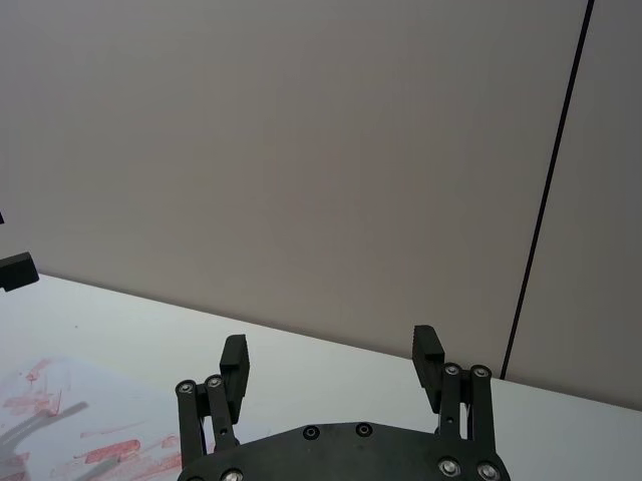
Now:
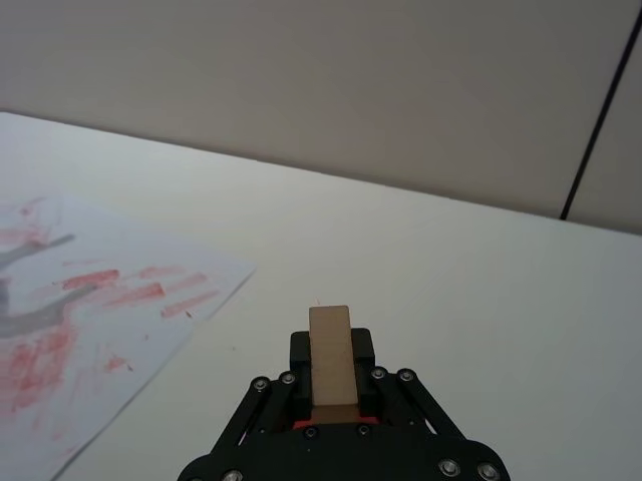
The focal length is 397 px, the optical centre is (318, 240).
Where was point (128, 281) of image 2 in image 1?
[151, 451]
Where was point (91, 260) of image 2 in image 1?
[109, 429]
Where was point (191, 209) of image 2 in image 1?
[196, 373]
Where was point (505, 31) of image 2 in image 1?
[449, 249]
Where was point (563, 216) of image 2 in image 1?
[502, 376]
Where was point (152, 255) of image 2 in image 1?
[169, 422]
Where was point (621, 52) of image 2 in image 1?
[524, 270]
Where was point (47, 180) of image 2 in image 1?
[48, 341]
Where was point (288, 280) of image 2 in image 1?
hidden
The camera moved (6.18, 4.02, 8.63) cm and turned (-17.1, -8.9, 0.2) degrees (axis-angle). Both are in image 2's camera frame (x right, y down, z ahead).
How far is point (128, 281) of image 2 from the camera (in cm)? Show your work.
Match in image 1: (151, 451)
Lens distortion: small
With the camera's turn undone = (151, 451) rotated by (17.1, 8.9, -0.2) degrees = (233, 311)
Parallax in x = 233 - 128 = 105 px
Pixels from centre = 233 - 318 = -85 px
Depth = (focal length * move right - pixels from centre * move ahead) / parallax = (397 * 6.18 - (-85) * 8.63) / 105 = (2453.46 - (-733.55)) / 105 = 3187.01 / 105 = 30.4 cm
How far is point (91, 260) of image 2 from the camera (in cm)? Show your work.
Match in image 1: (109, 429)
Lens distortion: small
With the camera's turn undone = (109, 429) rotated by (17.1, 8.9, -0.2) degrees = (197, 292)
Parallax in x = 197 - 91 = 106 px
Pixels from centre = 197 - 318 = -121 px
Depth = (focal length * move right - pixels from centre * move ahead) / parallax = (397 * 6.18 - (-121) * 8.63) / 106 = (2453.46 - (-1044.23)) / 106 = 3497.69 / 106 = 33.0 cm
